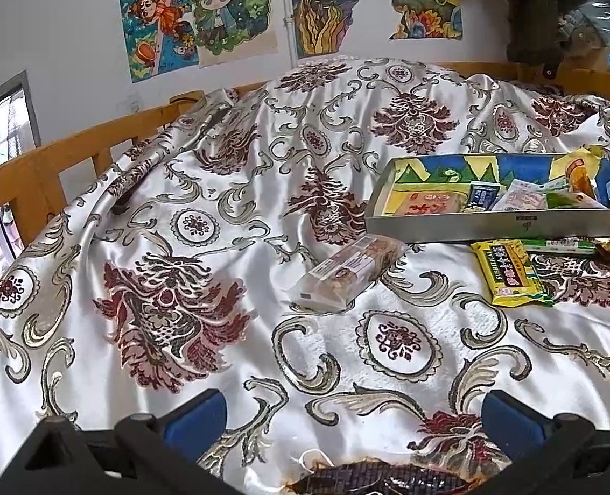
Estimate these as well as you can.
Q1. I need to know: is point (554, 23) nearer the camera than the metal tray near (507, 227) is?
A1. No

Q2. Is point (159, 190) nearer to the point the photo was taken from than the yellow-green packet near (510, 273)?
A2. No

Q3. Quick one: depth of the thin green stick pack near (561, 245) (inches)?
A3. 14.4 in or so.

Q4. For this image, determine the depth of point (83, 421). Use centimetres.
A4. Close to 22.2 cm.

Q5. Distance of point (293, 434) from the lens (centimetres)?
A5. Estimated at 20.4 cm.

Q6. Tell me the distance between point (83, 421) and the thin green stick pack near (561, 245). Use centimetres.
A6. About 46.7 cm, straight-line.

